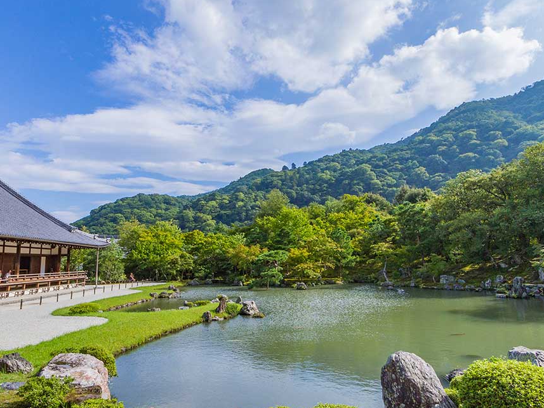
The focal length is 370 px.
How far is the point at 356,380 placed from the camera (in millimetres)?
9396

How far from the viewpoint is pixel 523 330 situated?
14615mm

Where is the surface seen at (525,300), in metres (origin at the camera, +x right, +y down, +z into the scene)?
(15.23, 5.85, 23.38)

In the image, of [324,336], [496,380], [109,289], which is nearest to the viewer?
[496,380]

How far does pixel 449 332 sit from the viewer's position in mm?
14598

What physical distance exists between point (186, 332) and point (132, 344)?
127 inches

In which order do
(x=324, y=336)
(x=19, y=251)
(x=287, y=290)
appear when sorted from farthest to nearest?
(x=287, y=290) → (x=19, y=251) → (x=324, y=336)

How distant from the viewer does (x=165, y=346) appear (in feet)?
41.0

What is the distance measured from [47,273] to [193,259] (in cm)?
1892

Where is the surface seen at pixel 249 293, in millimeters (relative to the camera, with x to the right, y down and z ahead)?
(-1977, 7585, 31019)

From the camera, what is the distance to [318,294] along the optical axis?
97.2ft

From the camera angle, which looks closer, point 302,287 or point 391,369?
point 391,369

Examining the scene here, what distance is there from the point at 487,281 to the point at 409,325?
18.7 metres

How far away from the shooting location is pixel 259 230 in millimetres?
51727

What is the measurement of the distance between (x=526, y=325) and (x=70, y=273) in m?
27.2

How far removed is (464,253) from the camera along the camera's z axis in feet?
117

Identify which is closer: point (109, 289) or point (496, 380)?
point (496, 380)

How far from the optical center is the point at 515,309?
19649 mm

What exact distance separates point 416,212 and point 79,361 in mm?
37332

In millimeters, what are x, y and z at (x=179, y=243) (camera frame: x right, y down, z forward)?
(-10934, 4651, 42465)

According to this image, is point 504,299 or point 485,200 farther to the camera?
point 485,200

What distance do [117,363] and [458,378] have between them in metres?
8.80

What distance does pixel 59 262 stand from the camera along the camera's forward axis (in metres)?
26.3
